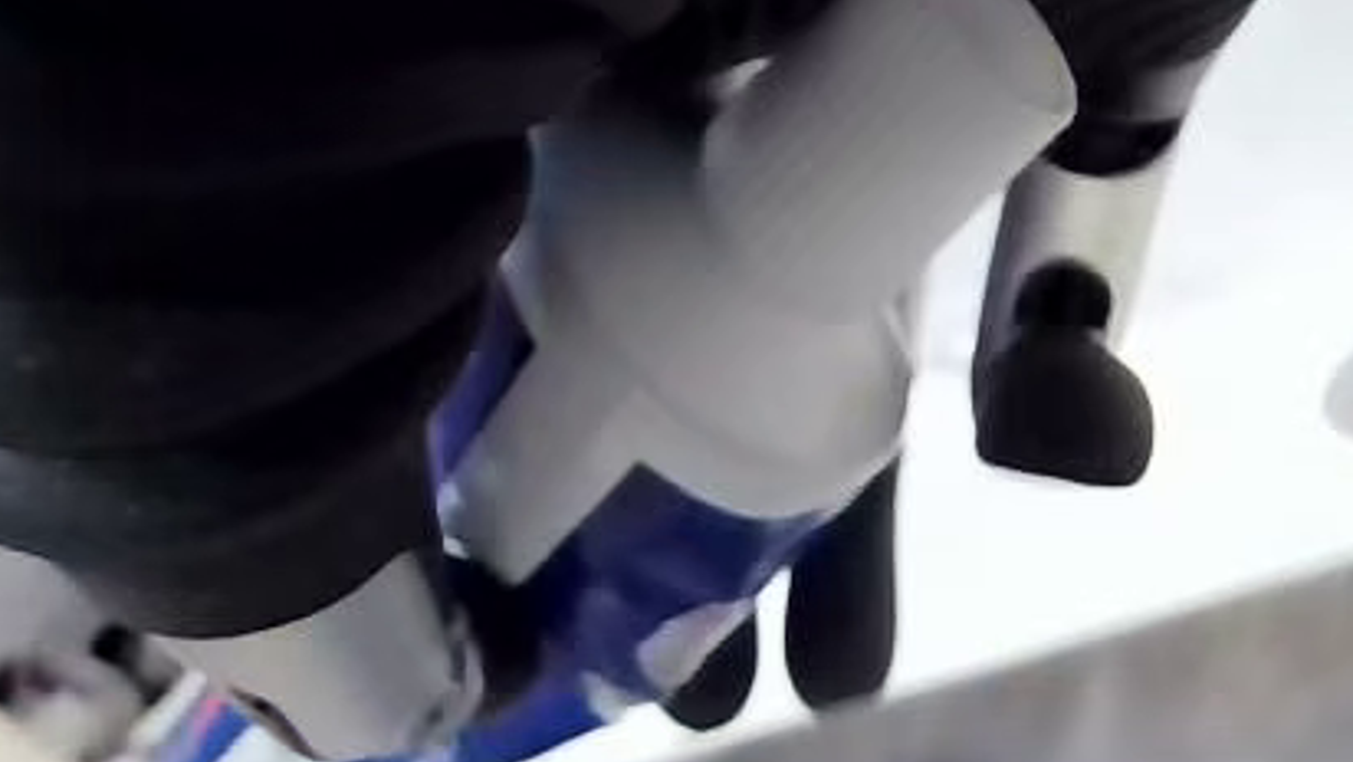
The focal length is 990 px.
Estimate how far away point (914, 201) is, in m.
0.08
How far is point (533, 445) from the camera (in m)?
0.10
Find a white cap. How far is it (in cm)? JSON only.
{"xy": [924, 87], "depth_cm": 7.2}
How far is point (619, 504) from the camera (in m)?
0.10
